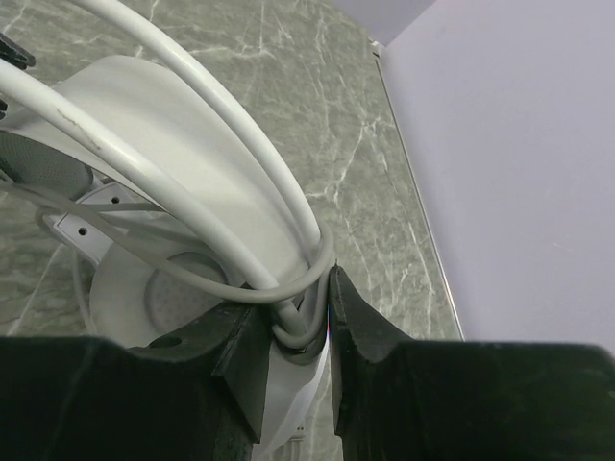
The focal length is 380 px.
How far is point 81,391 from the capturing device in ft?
0.104

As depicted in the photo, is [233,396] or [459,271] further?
[459,271]

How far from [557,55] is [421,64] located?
0.224m

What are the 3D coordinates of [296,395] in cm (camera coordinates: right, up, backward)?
(-0.7, -6.0, -13.5)

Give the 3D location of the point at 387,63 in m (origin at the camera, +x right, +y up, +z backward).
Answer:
(0.140, 0.316, -0.721)

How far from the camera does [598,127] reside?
465 millimetres

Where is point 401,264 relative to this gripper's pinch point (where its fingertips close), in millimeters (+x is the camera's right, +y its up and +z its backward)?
(113, -26, -324)

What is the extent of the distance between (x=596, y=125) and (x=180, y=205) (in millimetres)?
551

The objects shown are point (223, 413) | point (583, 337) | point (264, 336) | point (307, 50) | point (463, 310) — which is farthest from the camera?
point (463, 310)

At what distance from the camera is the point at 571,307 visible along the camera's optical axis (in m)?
0.467

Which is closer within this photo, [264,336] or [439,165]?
[264,336]

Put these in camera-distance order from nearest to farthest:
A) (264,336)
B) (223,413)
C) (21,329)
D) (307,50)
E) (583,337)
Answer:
(223,413) → (264,336) → (21,329) → (583,337) → (307,50)

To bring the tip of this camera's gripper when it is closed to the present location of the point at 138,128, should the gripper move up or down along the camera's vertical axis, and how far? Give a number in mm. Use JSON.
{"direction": "up", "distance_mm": 46}

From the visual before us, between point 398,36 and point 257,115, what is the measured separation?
0.460 meters

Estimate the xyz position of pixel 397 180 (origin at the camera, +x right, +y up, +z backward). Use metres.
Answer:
(0.120, 0.071, -0.550)

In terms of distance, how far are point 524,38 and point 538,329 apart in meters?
0.412

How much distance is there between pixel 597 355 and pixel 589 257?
1.728ft

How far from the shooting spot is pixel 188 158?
0.107 m

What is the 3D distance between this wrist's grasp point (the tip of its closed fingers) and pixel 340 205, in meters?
0.294

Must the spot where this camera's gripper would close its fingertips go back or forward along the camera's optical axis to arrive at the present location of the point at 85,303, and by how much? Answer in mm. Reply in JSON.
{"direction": "forward", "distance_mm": 75}

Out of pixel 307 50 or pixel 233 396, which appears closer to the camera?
pixel 233 396

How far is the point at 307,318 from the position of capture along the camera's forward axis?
0.122 meters

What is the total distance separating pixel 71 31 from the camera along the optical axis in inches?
11.60

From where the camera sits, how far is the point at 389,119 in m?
0.609

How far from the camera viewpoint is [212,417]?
0.059 metres

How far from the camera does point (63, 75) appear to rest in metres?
0.278

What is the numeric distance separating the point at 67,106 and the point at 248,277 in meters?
0.057
